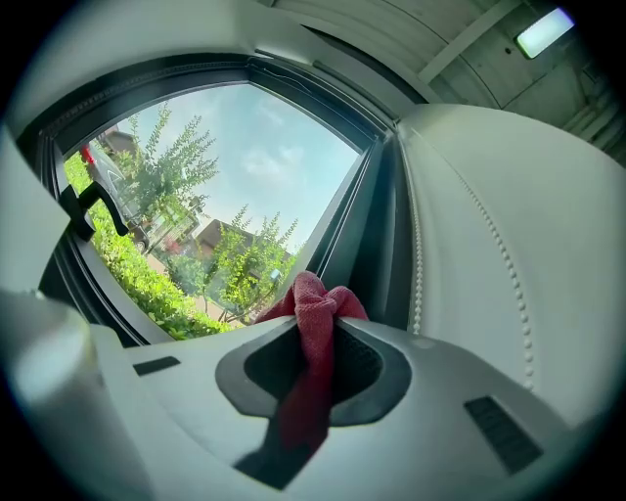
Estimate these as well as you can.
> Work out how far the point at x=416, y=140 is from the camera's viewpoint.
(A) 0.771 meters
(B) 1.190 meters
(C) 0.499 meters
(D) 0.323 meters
(D)
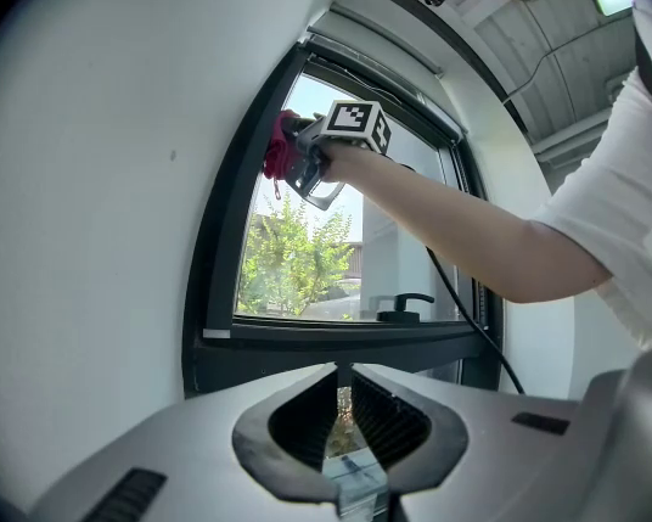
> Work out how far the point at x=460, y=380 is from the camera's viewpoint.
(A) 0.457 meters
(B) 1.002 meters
(A)
